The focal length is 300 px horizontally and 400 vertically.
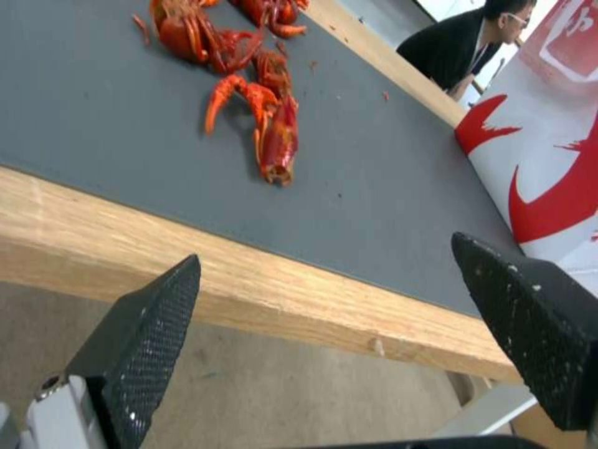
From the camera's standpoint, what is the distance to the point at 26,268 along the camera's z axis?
11.4 centimetres

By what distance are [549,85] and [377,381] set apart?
3.397 ft

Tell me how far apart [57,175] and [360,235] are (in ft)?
0.59

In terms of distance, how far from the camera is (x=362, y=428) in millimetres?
1103

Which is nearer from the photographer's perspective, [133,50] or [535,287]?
[535,287]

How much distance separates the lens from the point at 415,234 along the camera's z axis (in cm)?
27.1

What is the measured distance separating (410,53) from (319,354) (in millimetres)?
1531

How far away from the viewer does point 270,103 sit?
22.3 centimetres

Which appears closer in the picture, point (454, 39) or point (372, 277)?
point (372, 277)

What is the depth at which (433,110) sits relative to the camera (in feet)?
2.04

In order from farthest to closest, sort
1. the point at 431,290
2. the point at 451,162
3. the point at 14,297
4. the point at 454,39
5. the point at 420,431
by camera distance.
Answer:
the point at 454,39 → the point at 420,431 → the point at 14,297 → the point at 451,162 → the point at 431,290

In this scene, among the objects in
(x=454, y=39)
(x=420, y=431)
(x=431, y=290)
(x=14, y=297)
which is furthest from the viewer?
(x=454, y=39)

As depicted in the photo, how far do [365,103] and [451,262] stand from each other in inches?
7.60

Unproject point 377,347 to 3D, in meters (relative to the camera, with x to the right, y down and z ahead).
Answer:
(0.050, 0.057, 0.190)

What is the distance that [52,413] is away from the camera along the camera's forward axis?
0.06m

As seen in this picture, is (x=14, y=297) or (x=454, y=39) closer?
(x=14, y=297)

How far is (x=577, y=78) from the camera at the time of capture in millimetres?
413

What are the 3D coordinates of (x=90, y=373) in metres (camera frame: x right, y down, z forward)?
(-0.046, 0.024, 0.066)

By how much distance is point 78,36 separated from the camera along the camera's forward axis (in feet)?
0.57

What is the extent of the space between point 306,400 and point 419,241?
2.861 feet

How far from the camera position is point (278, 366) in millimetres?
1028

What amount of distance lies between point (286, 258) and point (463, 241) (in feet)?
0.30

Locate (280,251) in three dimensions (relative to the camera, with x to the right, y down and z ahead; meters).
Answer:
(-0.011, 0.011, 0.172)
